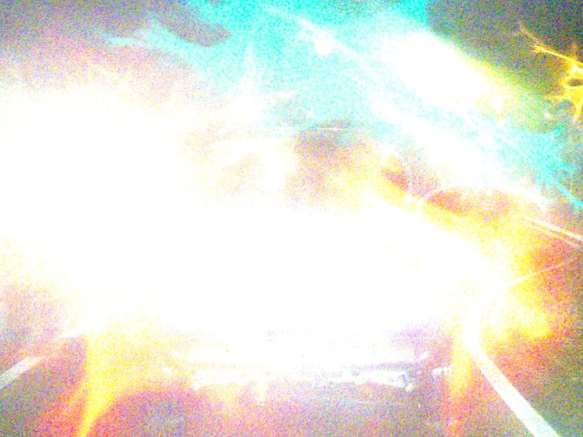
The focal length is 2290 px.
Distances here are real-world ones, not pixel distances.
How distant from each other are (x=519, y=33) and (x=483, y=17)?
1.35 metres

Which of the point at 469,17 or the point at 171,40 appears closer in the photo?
the point at 171,40

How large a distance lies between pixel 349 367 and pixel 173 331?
928 mm

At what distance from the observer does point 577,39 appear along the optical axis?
78222 millimetres

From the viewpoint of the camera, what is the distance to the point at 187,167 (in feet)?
38.9

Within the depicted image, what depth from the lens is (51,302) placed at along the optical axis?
11.8 meters

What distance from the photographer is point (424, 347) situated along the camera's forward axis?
38.6 feet

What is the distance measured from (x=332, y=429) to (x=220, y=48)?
6.69 feet

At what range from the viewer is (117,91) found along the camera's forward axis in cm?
1182

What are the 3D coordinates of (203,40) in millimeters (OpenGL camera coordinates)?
(-452, 909, -11742)

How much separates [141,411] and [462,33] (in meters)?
67.5

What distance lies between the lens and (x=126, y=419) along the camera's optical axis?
38.8 feet

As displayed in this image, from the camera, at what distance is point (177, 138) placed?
38.9 feet

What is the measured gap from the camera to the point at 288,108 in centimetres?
1192

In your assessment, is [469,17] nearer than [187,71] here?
No

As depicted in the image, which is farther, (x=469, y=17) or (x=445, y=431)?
(x=469, y=17)

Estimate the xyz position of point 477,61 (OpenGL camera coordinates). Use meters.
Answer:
(6.39, 5.37, -78.68)

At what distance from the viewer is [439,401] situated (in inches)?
472

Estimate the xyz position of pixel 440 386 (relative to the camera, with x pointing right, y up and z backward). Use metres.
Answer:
(0.77, -0.86, -11.83)

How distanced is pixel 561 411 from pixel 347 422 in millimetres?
1606

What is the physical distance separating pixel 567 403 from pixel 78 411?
3.70 meters
